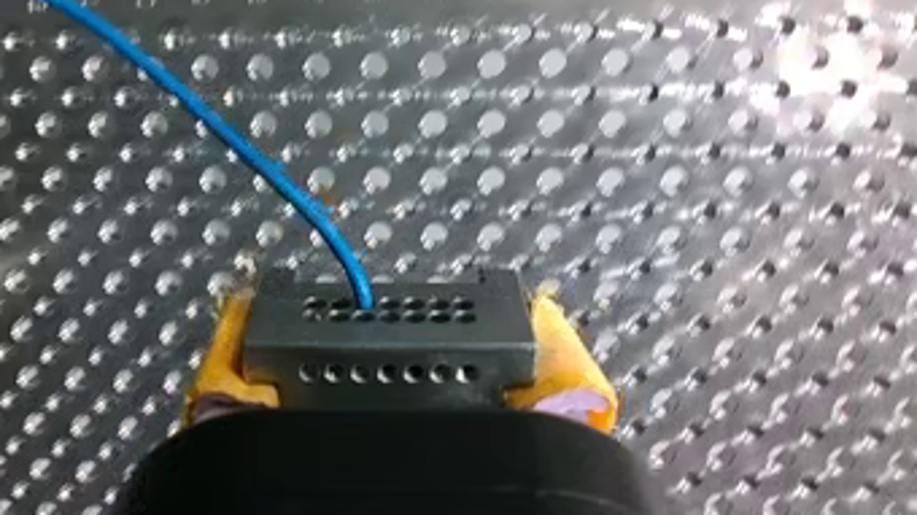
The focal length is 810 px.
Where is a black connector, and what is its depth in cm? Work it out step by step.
Pixel: (395, 327)
Endpoints: (244, 338), (532, 338)
Span in pixels = 532 - 244 = 288 px
Real span: about 4.3 cm
Distance = focal length * real span / span in pixels = 810 * 4.3 / 288 = 12.1 cm
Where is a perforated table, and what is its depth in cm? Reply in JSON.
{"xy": [675, 203], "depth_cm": 27.3}
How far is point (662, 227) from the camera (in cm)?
27.5
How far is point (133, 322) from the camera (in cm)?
31.0
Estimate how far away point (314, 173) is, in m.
0.287
